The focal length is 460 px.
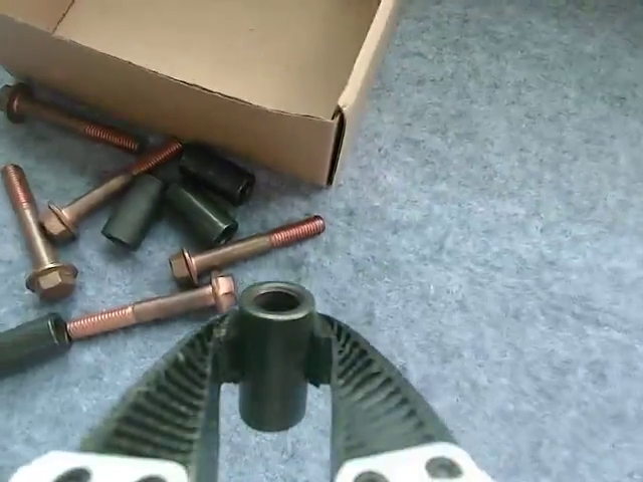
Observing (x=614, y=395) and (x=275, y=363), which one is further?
(x=614, y=395)

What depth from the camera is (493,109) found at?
26.1 cm

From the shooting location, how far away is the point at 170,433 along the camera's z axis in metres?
0.08

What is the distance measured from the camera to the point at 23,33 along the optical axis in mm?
195

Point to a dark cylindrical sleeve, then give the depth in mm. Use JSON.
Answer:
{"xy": [273, 386], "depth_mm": 116}

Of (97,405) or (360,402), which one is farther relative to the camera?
(97,405)

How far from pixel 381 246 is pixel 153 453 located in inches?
6.46

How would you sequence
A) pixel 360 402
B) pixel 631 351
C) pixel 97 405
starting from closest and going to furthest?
pixel 360 402
pixel 97 405
pixel 631 351

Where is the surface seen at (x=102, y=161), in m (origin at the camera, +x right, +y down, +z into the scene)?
(-0.108, -0.037, 0.234)

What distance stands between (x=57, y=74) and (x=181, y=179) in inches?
2.89

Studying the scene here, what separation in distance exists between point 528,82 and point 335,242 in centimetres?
15.4

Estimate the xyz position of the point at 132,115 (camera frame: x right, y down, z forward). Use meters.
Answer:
(-0.090, -0.058, 0.228)

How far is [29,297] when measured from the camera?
207 millimetres

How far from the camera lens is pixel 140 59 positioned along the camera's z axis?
10.06 inches

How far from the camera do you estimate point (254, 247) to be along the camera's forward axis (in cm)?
21.4

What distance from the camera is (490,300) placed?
0.22 meters

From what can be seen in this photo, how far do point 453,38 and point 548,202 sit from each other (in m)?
0.12

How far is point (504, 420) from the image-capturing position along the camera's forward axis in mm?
202
